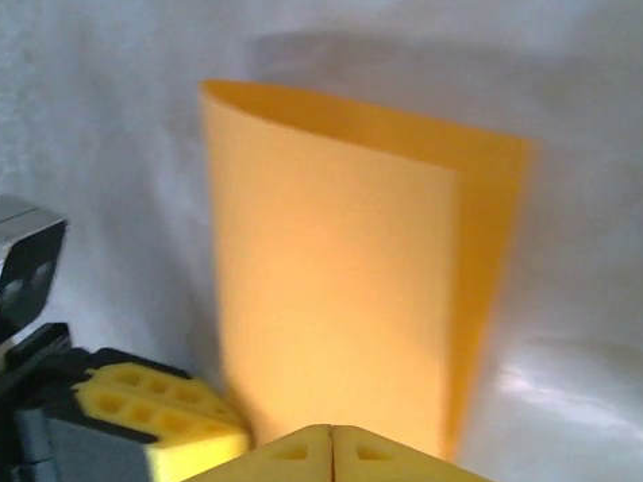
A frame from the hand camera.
Give me the depth of the spot at pixel (x=99, y=97). Use inches. Just the number.
9.9
Which would the camera see as farther away: the spot at pixel (x=120, y=331) or the spot at pixel (x=605, y=374)?
spot at pixel (x=120, y=331)
Estimate the real-world distance between the spot at pixel (x=115, y=218) and the spot at pixel (x=366, y=396). Use inches. Just the number.
7.0
depth of the spot at pixel (x=115, y=218) relative to the spot at pixel (x=631, y=254), how much more
Use inches. Just the number.
6.7
How far is the spot at pixel (x=366, y=396) from me, looking through this camera (inches)? Just the number.
5.4
Find the distance between the spot at pixel (x=29, y=51) and the camera. Use inches. Just the number.
12.5
